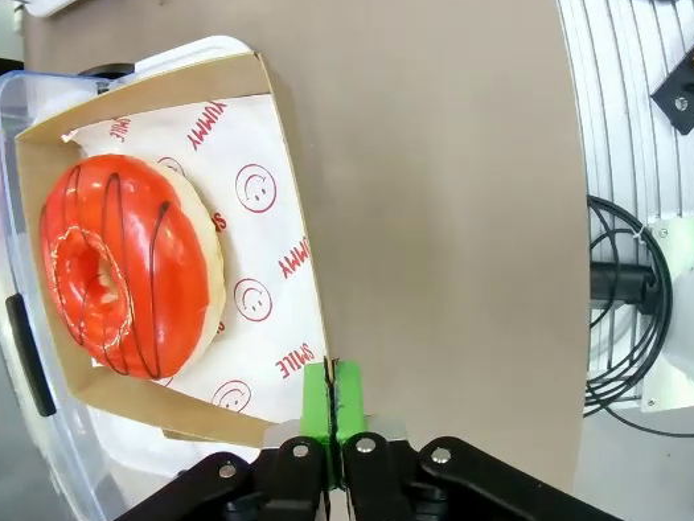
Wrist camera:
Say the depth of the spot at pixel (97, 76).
36.5 centimeters

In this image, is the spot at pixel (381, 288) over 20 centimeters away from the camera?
Yes

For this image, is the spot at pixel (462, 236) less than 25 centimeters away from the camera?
No

